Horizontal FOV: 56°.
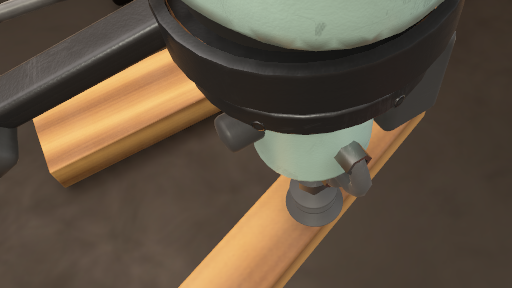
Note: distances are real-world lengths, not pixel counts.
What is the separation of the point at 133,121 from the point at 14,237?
16.6 cm

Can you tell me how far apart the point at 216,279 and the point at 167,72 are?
36.9 cm

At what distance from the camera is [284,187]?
0.705ft

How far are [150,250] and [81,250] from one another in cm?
7.0

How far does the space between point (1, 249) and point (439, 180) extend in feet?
1.431

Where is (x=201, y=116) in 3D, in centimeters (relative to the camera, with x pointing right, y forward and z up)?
(-6.0, 52.6, 3.0)

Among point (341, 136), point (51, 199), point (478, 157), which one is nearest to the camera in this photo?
point (341, 136)

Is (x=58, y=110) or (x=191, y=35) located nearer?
(x=191, y=35)

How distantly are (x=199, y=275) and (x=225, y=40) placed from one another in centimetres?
12.7

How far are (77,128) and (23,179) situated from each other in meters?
0.087

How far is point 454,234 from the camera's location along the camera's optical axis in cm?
43.1

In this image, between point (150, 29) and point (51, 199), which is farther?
point (51, 199)

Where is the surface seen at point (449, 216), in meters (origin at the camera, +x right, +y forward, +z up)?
(0.178, 0.440, -0.067)

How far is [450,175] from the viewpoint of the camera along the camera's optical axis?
1.514 feet

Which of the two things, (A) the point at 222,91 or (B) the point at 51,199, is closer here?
(A) the point at 222,91

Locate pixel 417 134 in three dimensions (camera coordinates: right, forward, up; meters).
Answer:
(0.165, 0.490, 0.010)

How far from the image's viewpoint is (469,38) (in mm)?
548

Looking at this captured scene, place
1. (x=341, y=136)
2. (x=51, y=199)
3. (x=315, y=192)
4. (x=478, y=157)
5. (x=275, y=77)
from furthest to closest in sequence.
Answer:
(x=51, y=199)
(x=478, y=157)
(x=315, y=192)
(x=341, y=136)
(x=275, y=77)

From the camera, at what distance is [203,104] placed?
51.3cm

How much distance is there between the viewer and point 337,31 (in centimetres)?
7.3

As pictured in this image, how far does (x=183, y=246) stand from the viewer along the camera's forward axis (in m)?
0.457

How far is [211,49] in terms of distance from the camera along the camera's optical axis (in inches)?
3.60

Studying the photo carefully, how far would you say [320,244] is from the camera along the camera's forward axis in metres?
0.441
